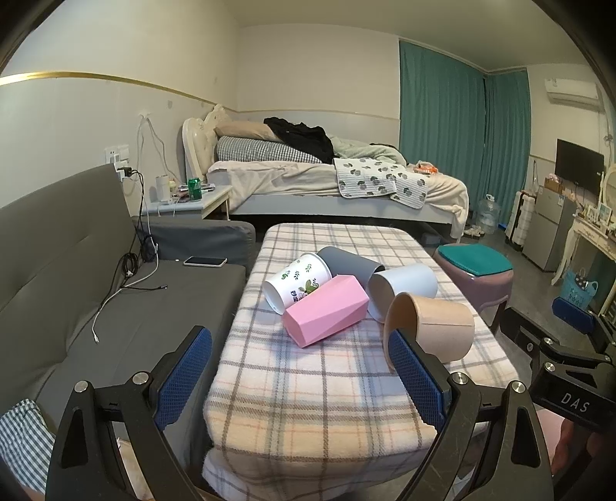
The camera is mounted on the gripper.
Input: Give an estimate of the distance between the spot at pixel (400,456) and the spot at pixel (431,294).
1. 11.4 centimeters
2. 22.9 centimeters
Output: 2.
Input: The spot at pixel (484,288) — depth?
1. 14.2 centimeters
2. 26.8 centimeters
3. 50.8 centimeters
Output: 3.
Input: What distance separates the spot at pixel (431,294) from the camera?
1. 30.8 centimeters
2. 18.4 centimeters
Output: 1.
Input: Next, the distance between the spot at pixel (415,92) and the spot at pixel (220,215).
1. 172.8 centimeters
2. 302.6 centimeters
3. 529.8 centimeters
4. 98.7 centimeters
Output: 2.
Input: Depth of the spot at pixel (400,456) from the viewer?
1. 26.3 centimeters
2. 15.4 centimeters
Output: 2.
Input: The spot at pixel (484,288) to the spot at pixel (116,254), how far?
1. 197.9 centimeters
2. 535.0 centimeters
3. 325.4 centimeters
4. 120.3 centimeters
Output: 4.
